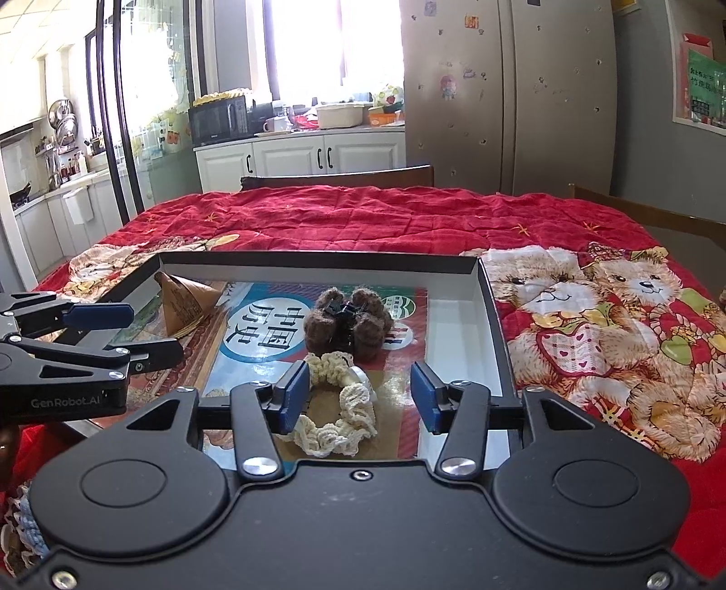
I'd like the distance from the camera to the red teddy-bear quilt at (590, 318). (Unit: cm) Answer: 23.2 centimeters
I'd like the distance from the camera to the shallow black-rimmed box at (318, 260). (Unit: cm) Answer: 28.7 centimeters
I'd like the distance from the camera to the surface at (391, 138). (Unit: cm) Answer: 160.3 centimeters
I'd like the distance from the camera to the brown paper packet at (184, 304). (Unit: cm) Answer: 24.2 centimeters
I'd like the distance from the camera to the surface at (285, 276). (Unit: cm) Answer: 29.7 centimeters
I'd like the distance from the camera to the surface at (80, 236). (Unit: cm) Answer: 229.5 centimeters
